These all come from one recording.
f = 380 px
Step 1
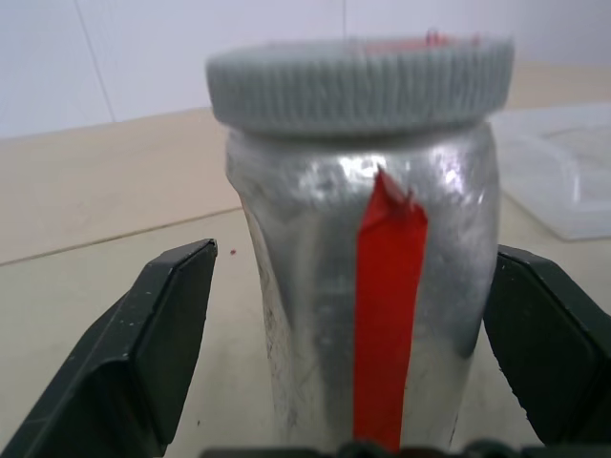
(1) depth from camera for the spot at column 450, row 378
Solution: 7.6cm
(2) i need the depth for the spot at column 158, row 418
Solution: 6.5cm
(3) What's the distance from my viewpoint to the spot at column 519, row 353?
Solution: 7.5cm
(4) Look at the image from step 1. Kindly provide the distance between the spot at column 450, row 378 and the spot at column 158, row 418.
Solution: 5.6cm
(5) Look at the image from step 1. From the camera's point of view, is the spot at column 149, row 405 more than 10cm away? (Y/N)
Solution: N
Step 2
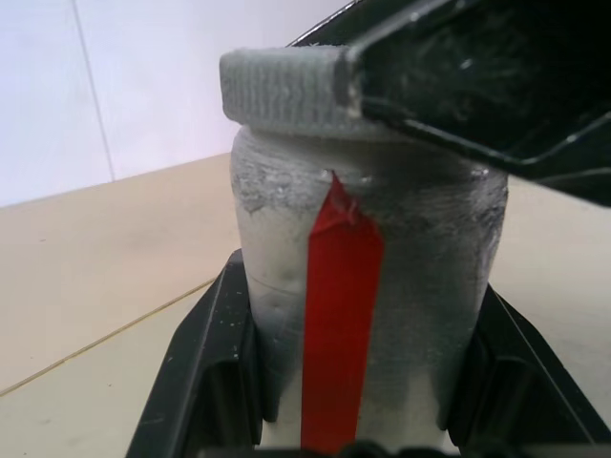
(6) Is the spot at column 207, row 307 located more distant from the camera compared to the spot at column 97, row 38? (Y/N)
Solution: N
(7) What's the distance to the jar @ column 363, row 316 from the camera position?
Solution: 5.4cm
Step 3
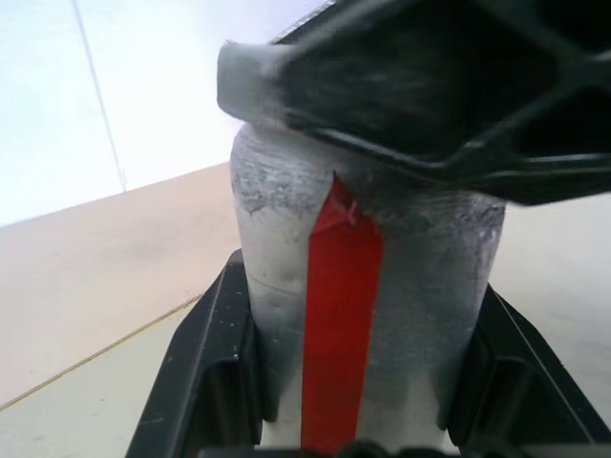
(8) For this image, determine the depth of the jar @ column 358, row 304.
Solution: 5.5cm
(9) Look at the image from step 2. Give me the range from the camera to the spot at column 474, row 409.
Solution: 6.3cm
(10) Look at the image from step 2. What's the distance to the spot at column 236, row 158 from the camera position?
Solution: 6.0cm
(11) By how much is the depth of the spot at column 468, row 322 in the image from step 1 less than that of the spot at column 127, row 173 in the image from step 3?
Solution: 49.7cm
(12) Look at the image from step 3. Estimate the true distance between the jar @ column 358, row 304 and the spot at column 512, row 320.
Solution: 3.1cm
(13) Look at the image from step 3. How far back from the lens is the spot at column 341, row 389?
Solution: 6.1cm
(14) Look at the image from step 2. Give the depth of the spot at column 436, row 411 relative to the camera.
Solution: 6.6cm
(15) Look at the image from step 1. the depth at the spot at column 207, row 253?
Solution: 9.3cm
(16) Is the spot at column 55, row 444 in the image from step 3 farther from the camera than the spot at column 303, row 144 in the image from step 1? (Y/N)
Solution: Y
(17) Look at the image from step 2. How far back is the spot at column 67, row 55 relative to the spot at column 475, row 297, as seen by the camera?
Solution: 43.5cm
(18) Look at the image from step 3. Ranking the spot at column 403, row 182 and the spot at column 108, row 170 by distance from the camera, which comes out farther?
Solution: the spot at column 108, row 170
